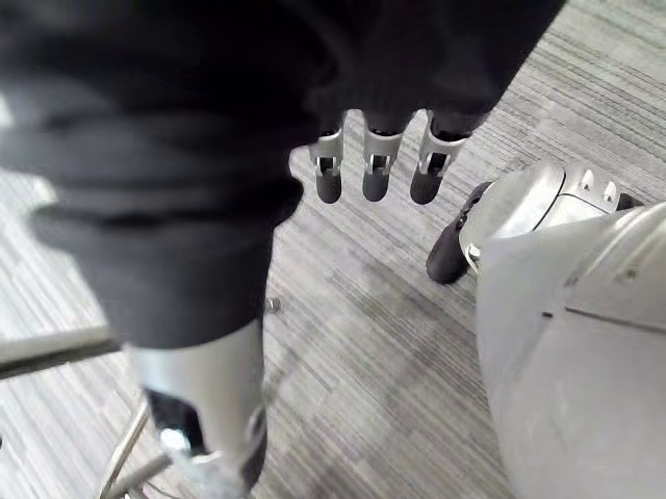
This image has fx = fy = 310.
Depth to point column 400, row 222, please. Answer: approx. 61 centimeters
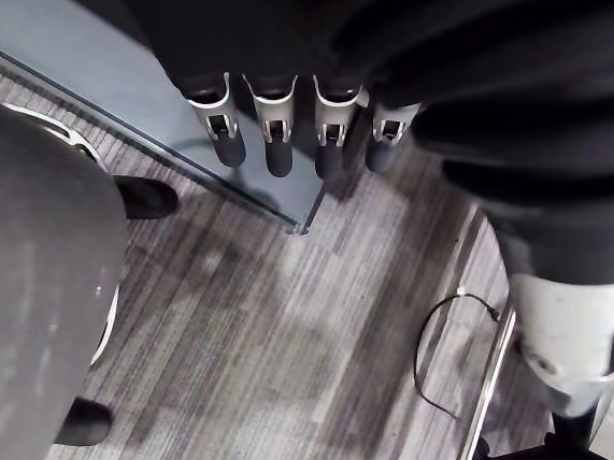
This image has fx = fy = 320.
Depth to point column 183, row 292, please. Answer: approx. 60 centimeters
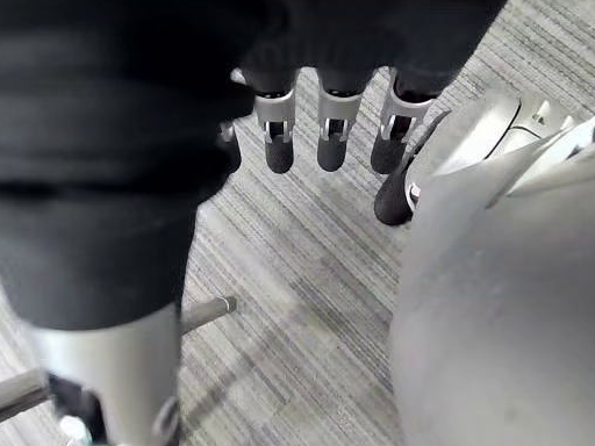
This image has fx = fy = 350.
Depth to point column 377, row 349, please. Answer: approx. 61 centimeters
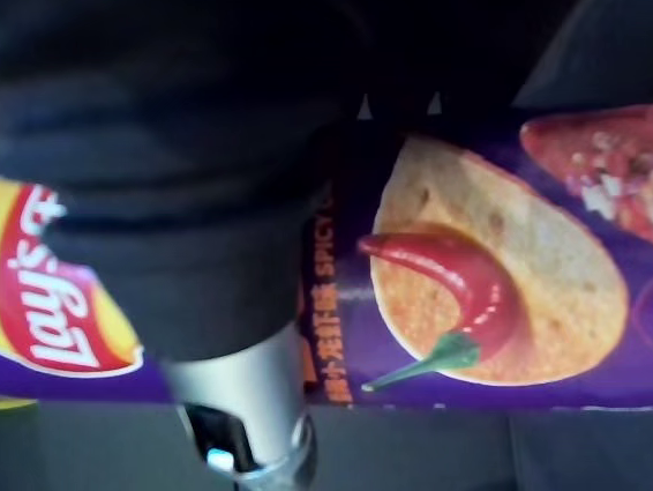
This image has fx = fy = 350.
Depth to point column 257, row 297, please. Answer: approx. 6 centimeters
